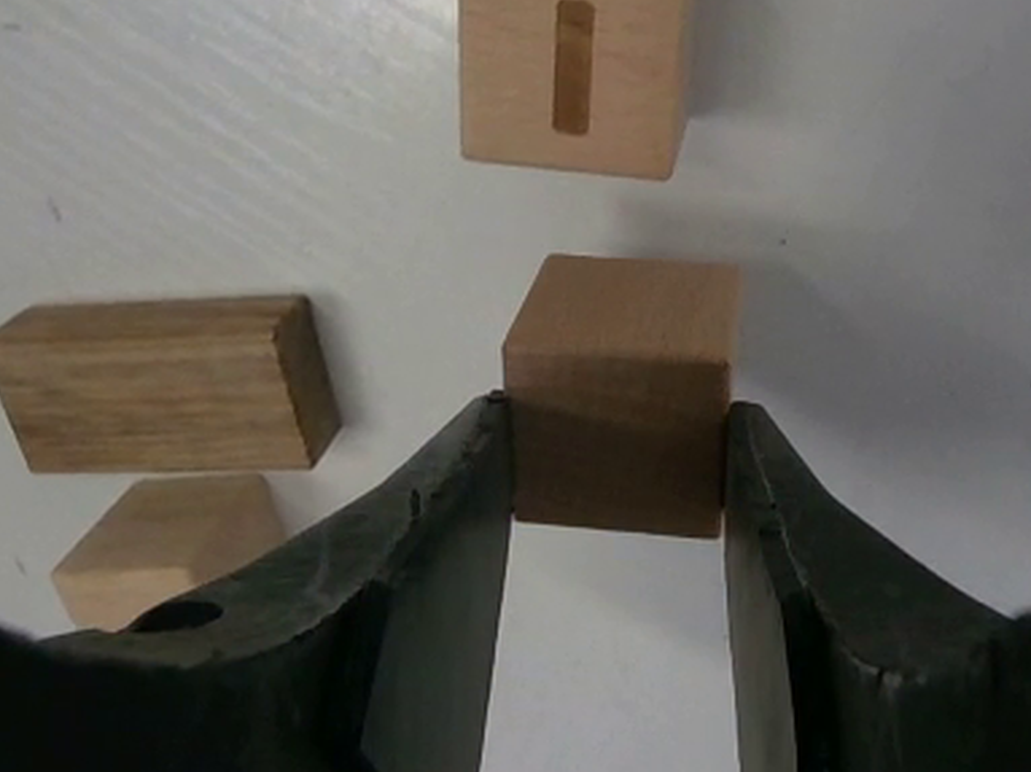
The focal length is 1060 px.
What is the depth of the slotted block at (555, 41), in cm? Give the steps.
True size ≈ 3.0 cm
Edge pixels: (462, 34), (687, 53)
Apparent size = sqrt((687 - 462)^2 + (53 - 34)^2) = 226 px
Distance from the camera = focal length * true size / apparent size = 1060 * 3.0 / 226 = 14.1 cm
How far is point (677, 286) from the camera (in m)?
0.152
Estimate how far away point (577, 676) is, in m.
0.231
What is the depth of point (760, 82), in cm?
16.8
